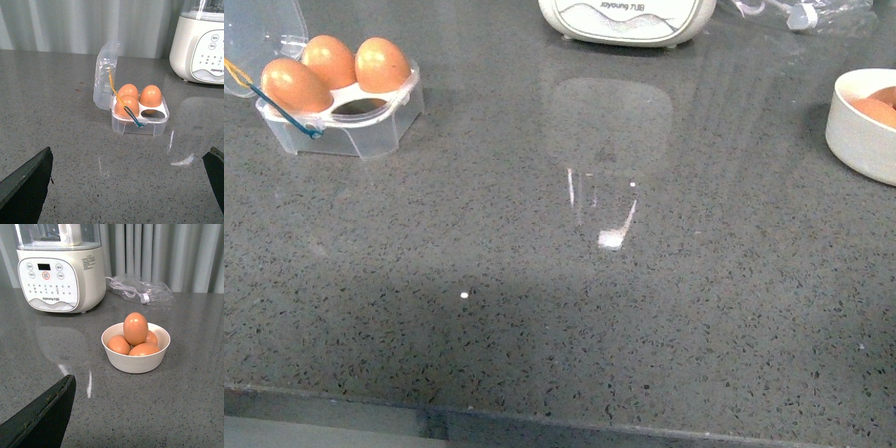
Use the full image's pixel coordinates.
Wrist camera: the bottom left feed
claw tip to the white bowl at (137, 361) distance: 183 millimetres
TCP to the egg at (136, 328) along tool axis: 196 millimetres
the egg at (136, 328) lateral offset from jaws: Left by 3 millimetres
